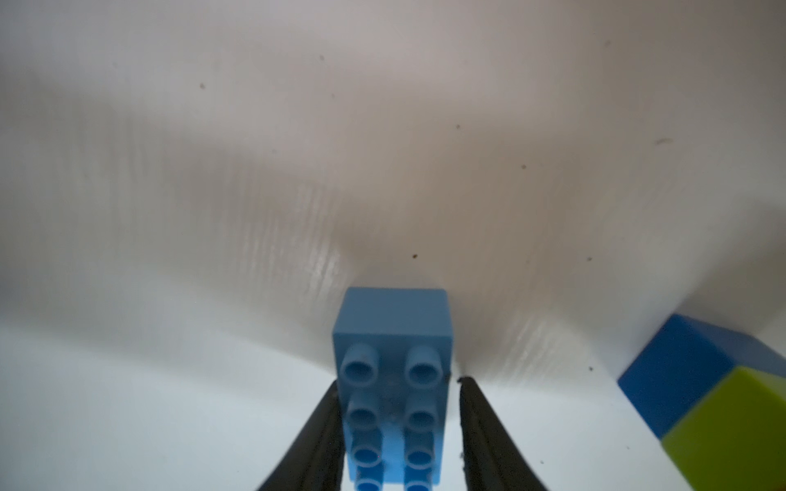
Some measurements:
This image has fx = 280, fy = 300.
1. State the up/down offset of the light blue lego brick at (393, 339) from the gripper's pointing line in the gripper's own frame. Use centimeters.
up by 3.5
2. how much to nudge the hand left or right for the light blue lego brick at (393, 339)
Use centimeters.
left by 0.1
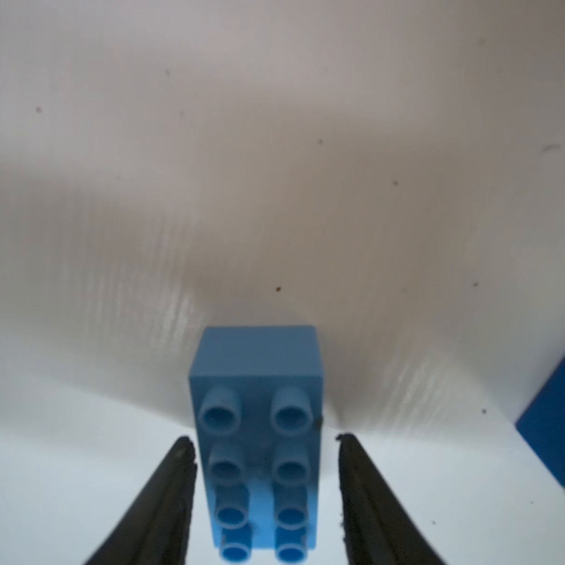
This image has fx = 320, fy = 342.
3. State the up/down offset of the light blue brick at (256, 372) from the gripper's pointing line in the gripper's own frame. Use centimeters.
up by 3.8
